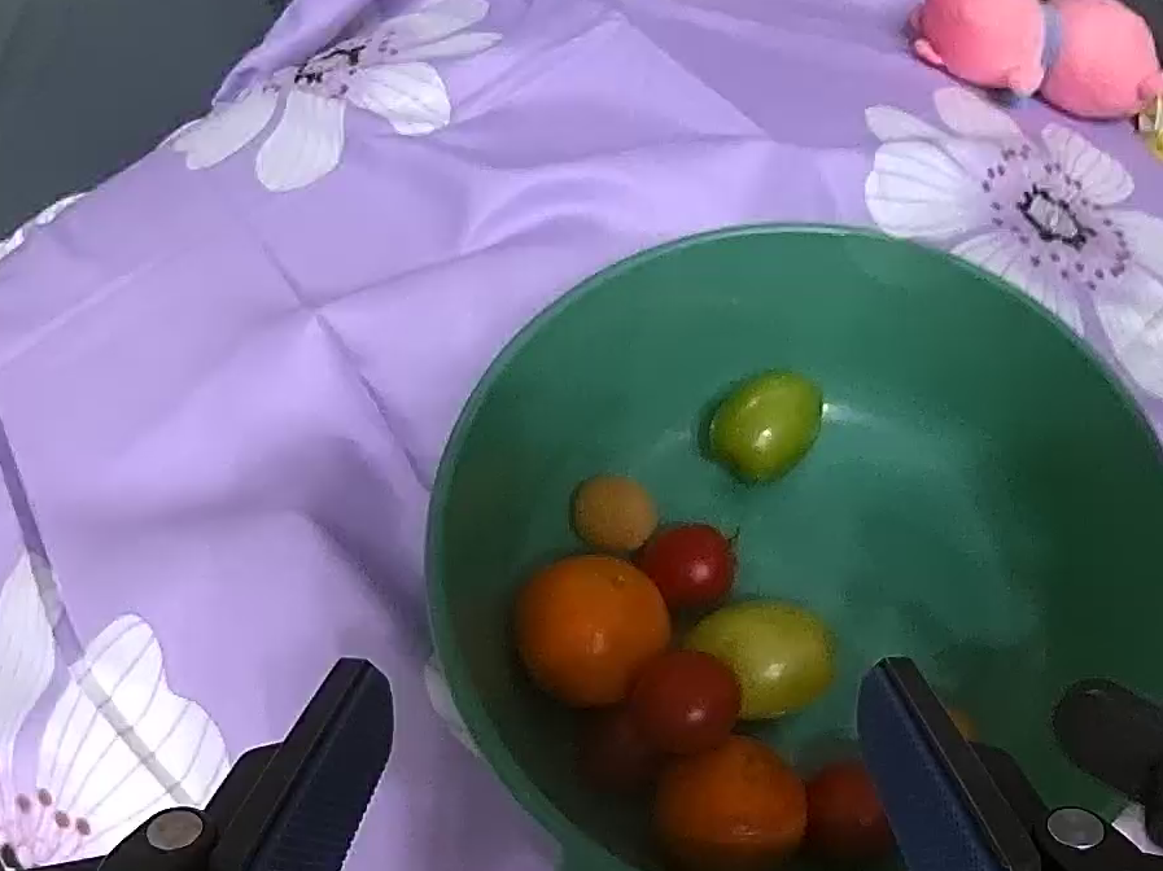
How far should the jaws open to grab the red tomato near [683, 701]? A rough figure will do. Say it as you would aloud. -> three centimetres
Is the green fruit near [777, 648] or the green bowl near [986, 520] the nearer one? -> the green fruit
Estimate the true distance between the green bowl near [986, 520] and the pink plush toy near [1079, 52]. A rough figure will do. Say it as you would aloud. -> thirty-six centimetres
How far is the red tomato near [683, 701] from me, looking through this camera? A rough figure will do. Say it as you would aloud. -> twenty centimetres
